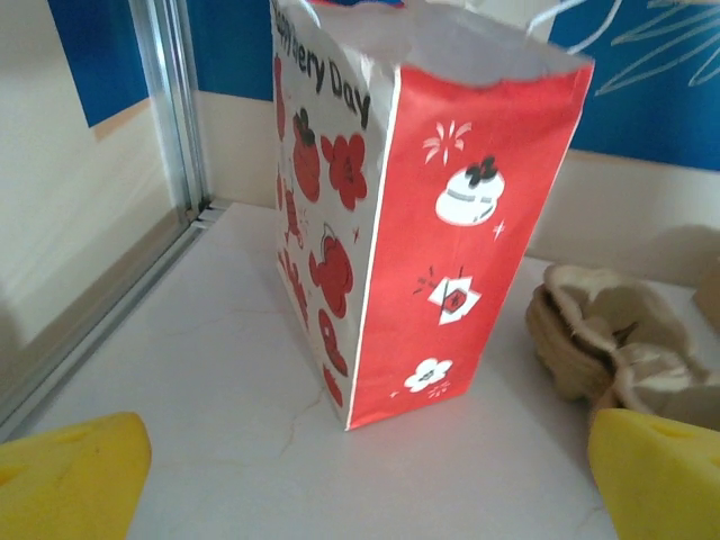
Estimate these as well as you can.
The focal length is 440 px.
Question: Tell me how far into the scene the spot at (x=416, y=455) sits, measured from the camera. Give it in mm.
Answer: About 326 millimeters

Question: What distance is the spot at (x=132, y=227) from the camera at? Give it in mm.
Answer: About 514 millimeters

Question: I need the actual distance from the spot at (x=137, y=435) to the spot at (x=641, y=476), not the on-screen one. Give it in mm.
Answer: About 97 millimeters

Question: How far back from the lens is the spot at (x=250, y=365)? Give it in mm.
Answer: About 378 millimeters

